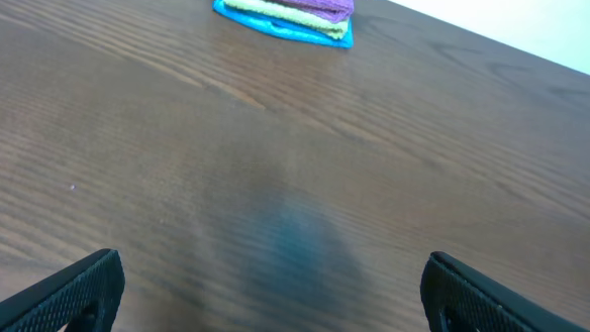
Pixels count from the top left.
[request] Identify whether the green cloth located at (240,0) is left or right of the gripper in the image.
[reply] left
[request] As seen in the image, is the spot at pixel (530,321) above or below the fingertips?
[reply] below
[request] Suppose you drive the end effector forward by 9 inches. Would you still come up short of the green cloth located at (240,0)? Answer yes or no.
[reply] yes
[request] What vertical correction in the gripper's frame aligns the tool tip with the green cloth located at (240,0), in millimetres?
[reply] up by 63
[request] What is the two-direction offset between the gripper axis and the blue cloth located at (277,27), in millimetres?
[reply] right by 9 and up by 33
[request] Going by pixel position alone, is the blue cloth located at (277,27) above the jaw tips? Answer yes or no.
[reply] yes
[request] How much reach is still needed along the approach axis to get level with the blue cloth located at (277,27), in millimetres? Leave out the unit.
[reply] 332
